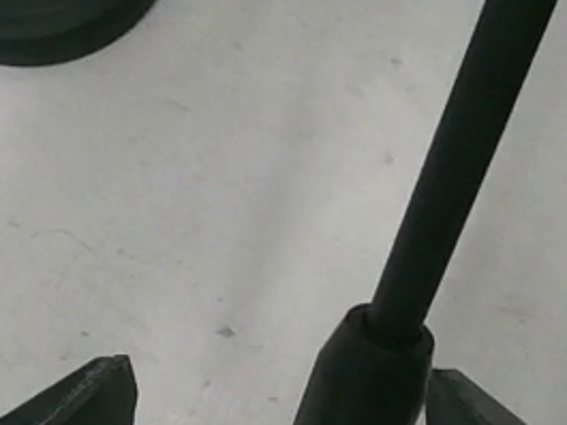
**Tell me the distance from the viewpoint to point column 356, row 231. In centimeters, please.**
I'd estimate 32.7 cm.

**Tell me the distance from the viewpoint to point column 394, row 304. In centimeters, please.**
I'd estimate 16.3 cm.

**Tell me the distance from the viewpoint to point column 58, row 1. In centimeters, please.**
I'd estimate 34.7 cm.

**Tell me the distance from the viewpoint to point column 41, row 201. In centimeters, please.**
I'd estimate 33.3 cm.

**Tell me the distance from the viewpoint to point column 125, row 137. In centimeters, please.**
I'd estimate 34.2 cm.

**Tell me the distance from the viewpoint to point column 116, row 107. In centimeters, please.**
I'd estimate 34.7 cm.

